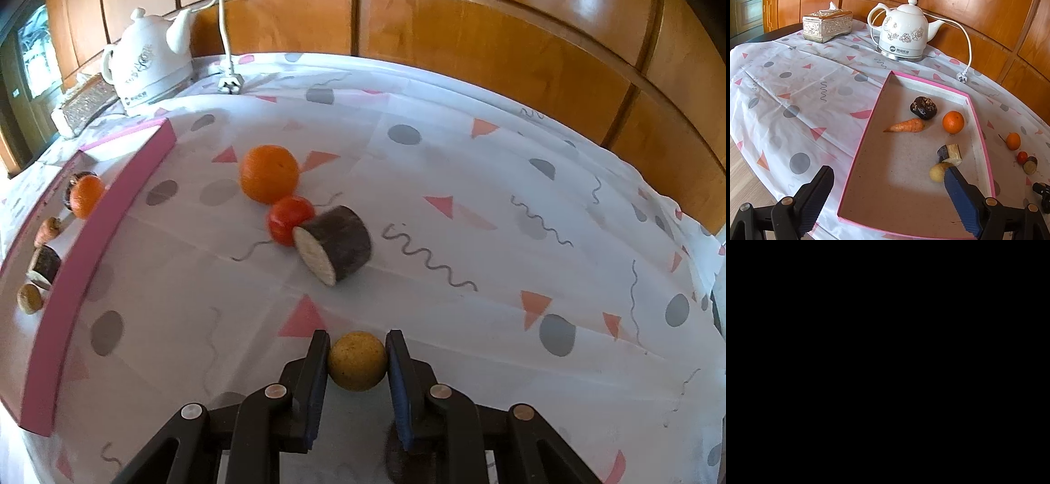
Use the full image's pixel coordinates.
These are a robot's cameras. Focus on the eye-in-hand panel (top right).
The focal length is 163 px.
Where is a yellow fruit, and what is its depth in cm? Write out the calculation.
Location: (937, 172)
Endpoints: (932, 181), (945, 161)
Apparent span = √((945 − 932)² + (181 − 161)²) = 24 px
Real span ≈ 2.9 cm
Distance from the camera = focal length × real span ÷ apparent span = 163 × 2.9 ÷ 24 = 19.7 cm
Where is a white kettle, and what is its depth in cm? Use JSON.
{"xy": [907, 35], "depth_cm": 40.5}
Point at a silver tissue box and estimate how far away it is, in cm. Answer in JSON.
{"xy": [827, 25], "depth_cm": 45.4}
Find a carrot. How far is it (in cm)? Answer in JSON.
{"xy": [906, 125], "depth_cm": 24.7}
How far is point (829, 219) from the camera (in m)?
0.158
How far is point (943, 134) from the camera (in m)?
0.270
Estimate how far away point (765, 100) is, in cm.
24.6
